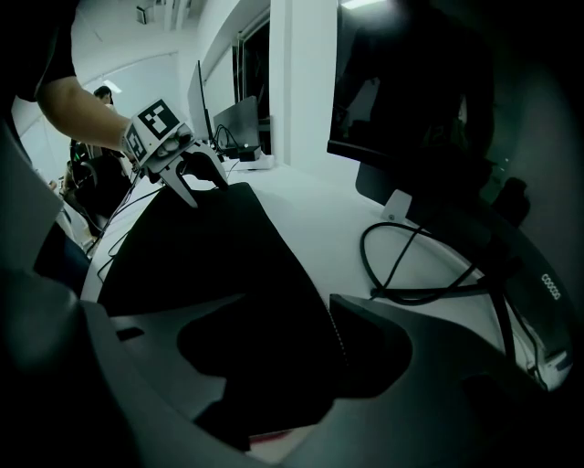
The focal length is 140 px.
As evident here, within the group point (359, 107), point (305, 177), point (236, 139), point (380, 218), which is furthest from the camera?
point (236, 139)

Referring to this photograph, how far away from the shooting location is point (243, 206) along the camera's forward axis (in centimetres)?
25.9

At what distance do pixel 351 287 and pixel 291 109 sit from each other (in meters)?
0.596

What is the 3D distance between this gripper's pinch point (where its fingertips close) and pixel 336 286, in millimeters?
68

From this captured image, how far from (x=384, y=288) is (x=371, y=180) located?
199mm

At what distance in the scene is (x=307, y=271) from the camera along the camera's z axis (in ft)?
0.526

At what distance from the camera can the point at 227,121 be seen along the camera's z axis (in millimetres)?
629

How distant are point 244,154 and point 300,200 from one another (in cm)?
24.9

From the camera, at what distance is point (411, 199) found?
0.624 feet

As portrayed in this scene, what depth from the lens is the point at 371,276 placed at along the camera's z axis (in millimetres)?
141

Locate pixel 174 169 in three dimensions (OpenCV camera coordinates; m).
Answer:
(-0.198, -0.100, 0.177)

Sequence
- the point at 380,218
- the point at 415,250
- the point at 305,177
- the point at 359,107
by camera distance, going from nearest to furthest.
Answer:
1. the point at 359,107
2. the point at 415,250
3. the point at 380,218
4. the point at 305,177

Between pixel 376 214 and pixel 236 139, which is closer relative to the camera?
pixel 376 214

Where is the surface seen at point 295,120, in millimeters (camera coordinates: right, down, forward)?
(7, -409, 437)

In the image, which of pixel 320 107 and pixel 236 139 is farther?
pixel 236 139

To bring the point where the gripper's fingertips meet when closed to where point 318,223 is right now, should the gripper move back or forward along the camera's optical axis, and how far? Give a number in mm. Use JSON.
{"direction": "forward", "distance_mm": 121}

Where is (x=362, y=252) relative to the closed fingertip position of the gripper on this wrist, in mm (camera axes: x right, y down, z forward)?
(99, -23, 64)

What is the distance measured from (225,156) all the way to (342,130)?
0.473 metres

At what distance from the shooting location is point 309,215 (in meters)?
0.245

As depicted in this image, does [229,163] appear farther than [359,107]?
Yes

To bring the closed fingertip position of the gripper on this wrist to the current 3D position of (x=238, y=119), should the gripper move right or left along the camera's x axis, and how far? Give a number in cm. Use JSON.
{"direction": "left", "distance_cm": 25.8}

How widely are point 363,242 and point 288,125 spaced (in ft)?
1.734

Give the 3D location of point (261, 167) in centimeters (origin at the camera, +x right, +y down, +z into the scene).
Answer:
(-10.8, -21.0, 43.8)

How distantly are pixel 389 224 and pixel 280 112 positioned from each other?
0.554 m

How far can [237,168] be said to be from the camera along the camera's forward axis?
17.56 inches

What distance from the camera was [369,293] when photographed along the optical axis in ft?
0.445

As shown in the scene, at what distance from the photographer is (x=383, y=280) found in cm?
14.6
